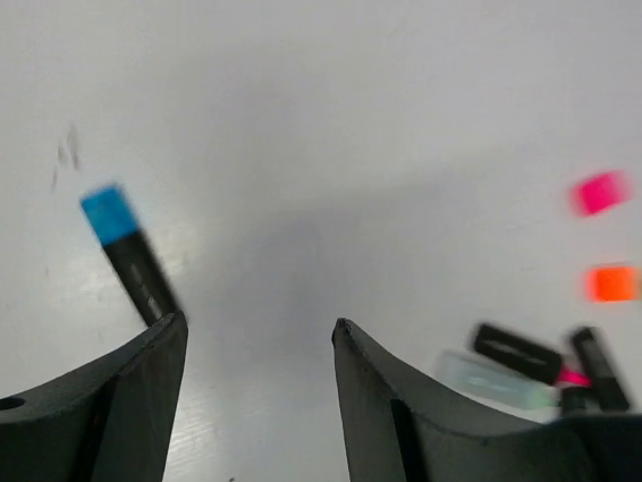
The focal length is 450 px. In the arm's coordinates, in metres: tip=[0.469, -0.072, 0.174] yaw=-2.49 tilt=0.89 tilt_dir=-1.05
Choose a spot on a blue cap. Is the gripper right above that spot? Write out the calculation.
Blue cap: pixel (106, 209)
Where the gripper would land: (235, 299)
Gap right in the picture ≈ -0.080 m
Gap up in the picture ≈ 0.056 m
Picture right, in the arm's axes = (cos(yaw), sin(yaw)) = (cos(-2.49), sin(-2.49)) = (-0.795, -0.606)
Picture up, in the arm's axes = (-sin(yaw), cos(yaw)) = (0.606, -0.795)
Move = gap right × picture right + gap up × picture up = -0.080 × (-0.795, -0.606) + 0.056 × (0.606, -0.795) = (0.098, 0.004) m
New position = tip + move = (0.469, -0.072) + (0.098, 0.004) = (0.567, -0.068) m
Length of the move = √(0.098² + 0.004²) = 0.098 m
Lined up (within 0.02 m)? 0.098 ≥ 0.02, so no
